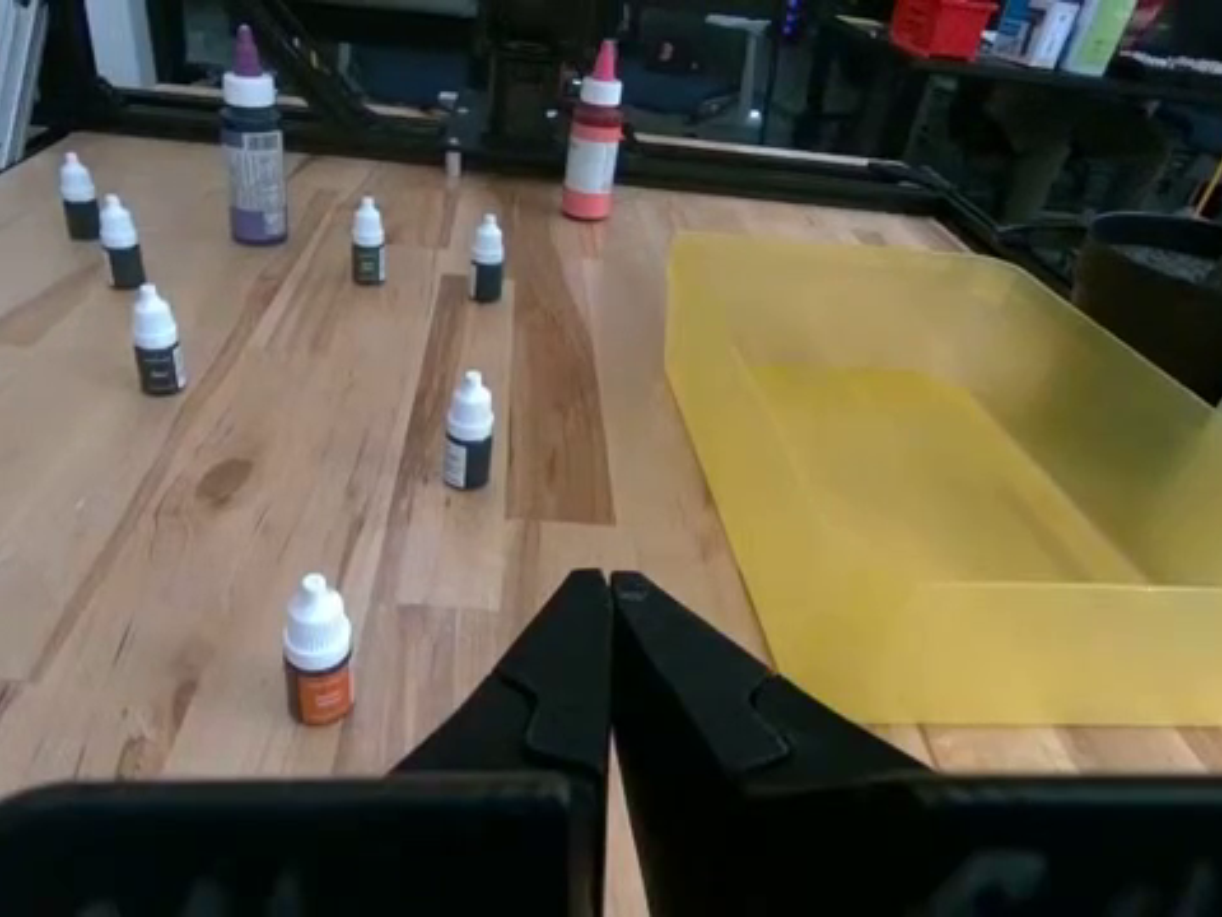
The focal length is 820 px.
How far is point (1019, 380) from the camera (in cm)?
41.4
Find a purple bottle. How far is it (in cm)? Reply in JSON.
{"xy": [253, 141], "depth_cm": 48.6}
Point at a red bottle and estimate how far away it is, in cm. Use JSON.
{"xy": [599, 118], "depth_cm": 58.4}
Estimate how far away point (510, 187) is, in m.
0.676
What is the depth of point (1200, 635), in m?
0.238
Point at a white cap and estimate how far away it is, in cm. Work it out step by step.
Position in the image: (314, 625)
Edge pixels: (316, 574), (316, 671)
Size in the image = 671 − 574 = 97 px
Physical size ≈ 2.7 cm
Distance = focal length × physical size ÷ size in the image = 820 × 2.7 ÷ 97 = 22.8 cm
